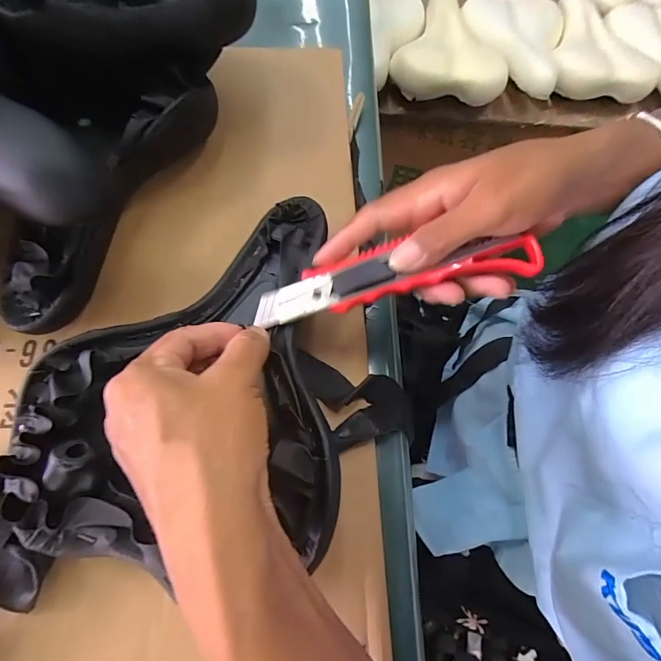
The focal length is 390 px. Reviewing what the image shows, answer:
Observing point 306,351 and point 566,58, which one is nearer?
point 306,351

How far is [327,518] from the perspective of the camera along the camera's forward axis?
19.5cm

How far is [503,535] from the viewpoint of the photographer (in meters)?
0.332

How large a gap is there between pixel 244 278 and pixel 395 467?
0.162m

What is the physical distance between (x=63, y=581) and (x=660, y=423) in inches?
12.24

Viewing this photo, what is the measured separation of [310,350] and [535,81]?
24.84 inches

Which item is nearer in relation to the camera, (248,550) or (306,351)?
(248,550)

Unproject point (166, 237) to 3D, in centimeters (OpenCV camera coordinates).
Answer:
(-13.0, -7.4, 31.1)

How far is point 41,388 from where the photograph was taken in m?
0.211

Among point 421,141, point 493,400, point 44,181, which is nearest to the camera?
point 44,181

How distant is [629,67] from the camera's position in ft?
2.027

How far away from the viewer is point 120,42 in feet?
0.853

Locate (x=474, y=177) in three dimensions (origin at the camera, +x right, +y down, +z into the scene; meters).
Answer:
(0.075, -0.079, 0.202)

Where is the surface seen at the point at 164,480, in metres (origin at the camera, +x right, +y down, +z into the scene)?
(-0.057, 0.052, 0.138)

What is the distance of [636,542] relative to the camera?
177 millimetres

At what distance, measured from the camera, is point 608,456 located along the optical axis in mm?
192

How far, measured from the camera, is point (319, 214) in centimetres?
28.0

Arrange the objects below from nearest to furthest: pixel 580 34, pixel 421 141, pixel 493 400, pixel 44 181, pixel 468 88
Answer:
pixel 44 181
pixel 493 400
pixel 468 88
pixel 580 34
pixel 421 141

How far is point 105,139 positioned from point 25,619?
0.325 meters

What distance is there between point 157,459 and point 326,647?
0.088 meters

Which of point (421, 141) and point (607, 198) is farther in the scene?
point (421, 141)

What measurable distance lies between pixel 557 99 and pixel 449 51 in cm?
19.2

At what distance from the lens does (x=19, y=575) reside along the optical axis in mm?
211
